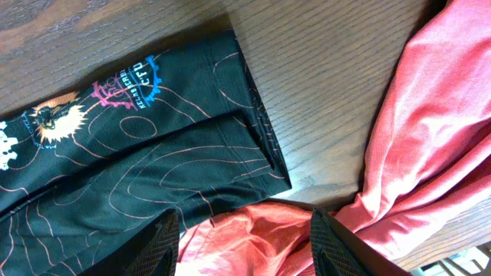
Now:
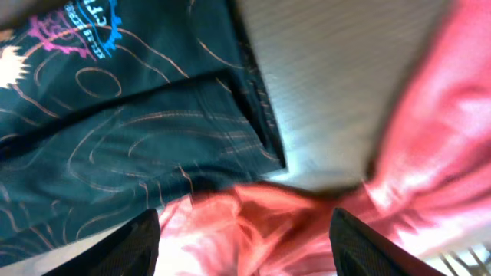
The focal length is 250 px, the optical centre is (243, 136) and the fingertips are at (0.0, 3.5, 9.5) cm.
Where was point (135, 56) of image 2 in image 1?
[169, 105]
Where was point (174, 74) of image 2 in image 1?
[199, 116]
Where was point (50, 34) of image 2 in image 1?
[107, 94]
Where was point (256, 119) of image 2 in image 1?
[264, 146]
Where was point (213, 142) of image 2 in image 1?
[231, 167]
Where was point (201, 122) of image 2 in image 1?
[222, 151]
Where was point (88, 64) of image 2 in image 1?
[131, 114]
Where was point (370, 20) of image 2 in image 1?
[344, 63]
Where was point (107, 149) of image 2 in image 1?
[142, 181]
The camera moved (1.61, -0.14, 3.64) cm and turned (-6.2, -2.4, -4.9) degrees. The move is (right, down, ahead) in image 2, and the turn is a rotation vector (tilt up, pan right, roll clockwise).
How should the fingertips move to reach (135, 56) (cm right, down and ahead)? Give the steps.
Same point in image 1: (169, 105)
Lens distortion: small
With the camera's turn undone = (169, 105) rotated by (6.2, 2.4, 4.9) degrees = (183, 72)
Parallax in x = 183 - 135 = 48 px
Pixels from centre = 183 - 243 = -60 px
Depth = (focal length × move right - pixels from centre × move ahead) / parallax = (250 × 1.61 - (-60) × 3.64) / 48 = (402.5 - (-218.4)) / 48 = 620.9 / 48 = 12.9 cm
Right of the camera = (x - centre x) × depth / focal length = (135 - 243) × 12.9 / 250 = -5.6 cm
Down from the camera = (y - centre y) × depth / focal length = (56 - 136) × 12.9 / 250 = -4.1 cm
From the fingertips = (right, down, depth) - fingertips = (-5.6, -4.1, 12.9) - (0.0, 3.5, 9.5) = (-5.6, -7.6, 3.4) cm
Between the fingers? no
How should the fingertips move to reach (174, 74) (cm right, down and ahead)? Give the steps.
Same point in image 1: (199, 116)
Lens distortion: small
With the camera's turn undone = (199, 116) rotated by (6.2, 2.4, 4.9) degrees = (212, 85)
Parallax in x = 212 - 174 = 38 px
Pixels from centre = 212 - 243 = -31 px
Depth = (focal length × move right - pixels from centre × move ahead) / parallax = (250 × 1.61 - (-31) × 3.64) / 38 = (402.5 - (-112.84)) / 38 = 515.34 / 38 = 13.6 cm
Right of the camera = (x - centre x) × depth / focal length = (174 - 243) × 13.6 / 250 = -3.8 cm
Down from the camera = (y - centre y) × depth / focal length = (74 - 136) × 13.6 / 250 = -3.4 cm
From the fingertips = (right, down, depth) - fingertips = (-3.8, -3.4, 13.6) - (0.0, 3.5, 9.5) = (-3.8, -6.9, 4.1) cm
Between the fingers? no
